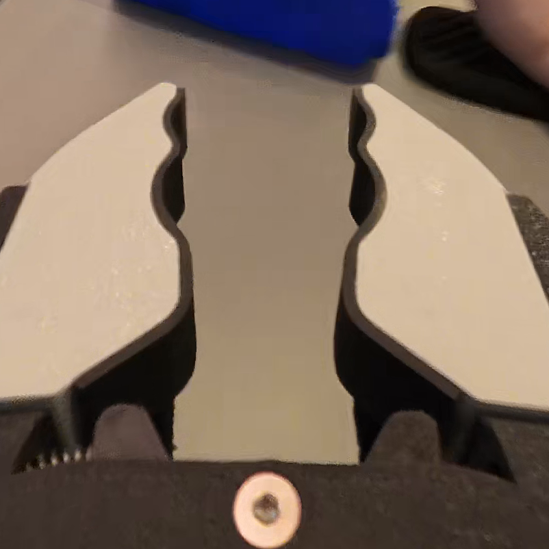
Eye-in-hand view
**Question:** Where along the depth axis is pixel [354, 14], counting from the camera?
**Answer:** 444 millimeters.

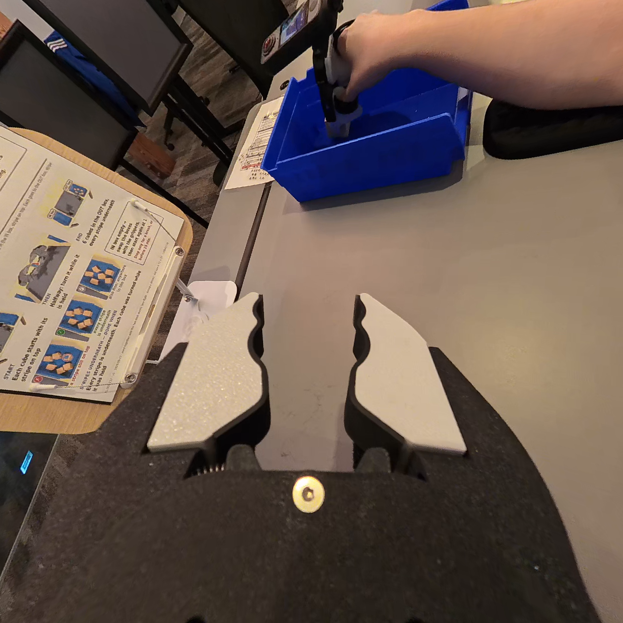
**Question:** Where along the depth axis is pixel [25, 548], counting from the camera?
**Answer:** 1845 millimeters.

